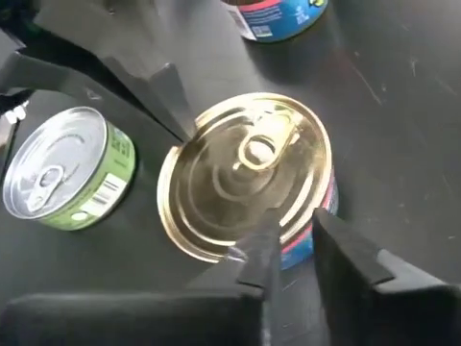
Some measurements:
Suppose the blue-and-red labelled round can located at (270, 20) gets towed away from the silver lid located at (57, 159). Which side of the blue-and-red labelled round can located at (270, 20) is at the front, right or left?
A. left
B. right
B
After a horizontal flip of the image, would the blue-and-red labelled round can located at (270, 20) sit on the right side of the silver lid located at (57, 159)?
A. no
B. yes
A
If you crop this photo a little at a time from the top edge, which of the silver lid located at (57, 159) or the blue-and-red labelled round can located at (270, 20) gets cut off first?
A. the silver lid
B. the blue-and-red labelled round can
B
